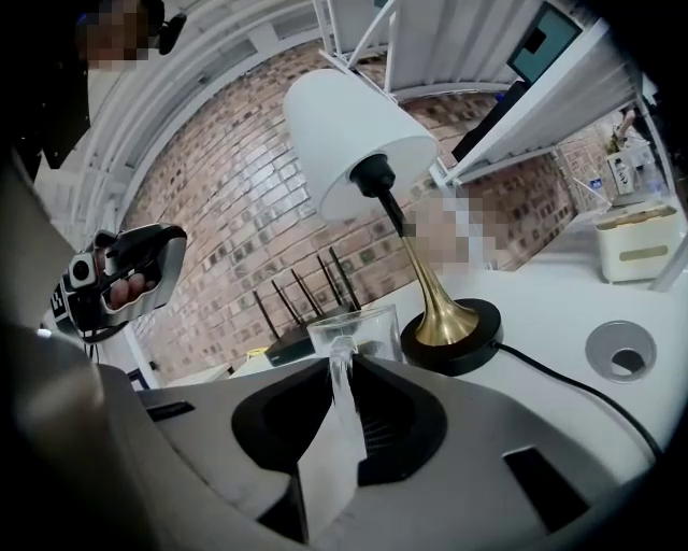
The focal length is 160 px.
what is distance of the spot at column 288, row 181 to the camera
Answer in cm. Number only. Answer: 61.7
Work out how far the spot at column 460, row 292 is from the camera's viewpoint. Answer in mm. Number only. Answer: 319
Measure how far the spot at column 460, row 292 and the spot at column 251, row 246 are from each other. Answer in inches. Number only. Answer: 30.6
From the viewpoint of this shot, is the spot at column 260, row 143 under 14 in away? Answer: no
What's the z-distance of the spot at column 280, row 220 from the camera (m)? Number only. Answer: 0.636
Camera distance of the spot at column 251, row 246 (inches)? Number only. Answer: 26.1
